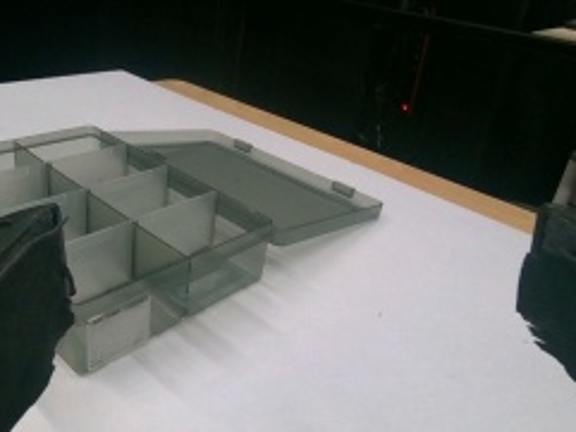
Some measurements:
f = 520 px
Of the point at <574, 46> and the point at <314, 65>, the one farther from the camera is the point at <314, 65>.
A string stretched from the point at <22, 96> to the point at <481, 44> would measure ninety-five centimetres.
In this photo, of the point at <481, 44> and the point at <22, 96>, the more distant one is the point at <481, 44>.
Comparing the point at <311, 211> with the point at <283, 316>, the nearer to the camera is the point at <283, 316>.
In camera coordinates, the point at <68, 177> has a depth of thirty-two centimetres.
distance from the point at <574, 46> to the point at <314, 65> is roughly eighty-six centimetres
